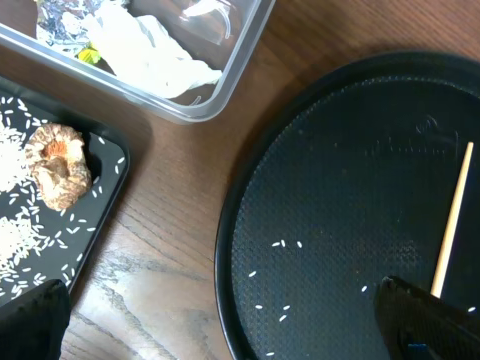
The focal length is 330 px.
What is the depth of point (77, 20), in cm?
24.2
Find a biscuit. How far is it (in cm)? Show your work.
Location: (59, 171)
Edges: (46, 123), (71, 205)
Span in pixels = √((71 − 46)² + (205 − 123)²) = 86 px
Actual span ≈ 6.5 cm
Distance from the camera = focal length × actual span / span in pixels = 330 × 6.5 / 86 = 24.9 cm
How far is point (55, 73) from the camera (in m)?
0.26
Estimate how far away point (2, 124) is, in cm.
25.3
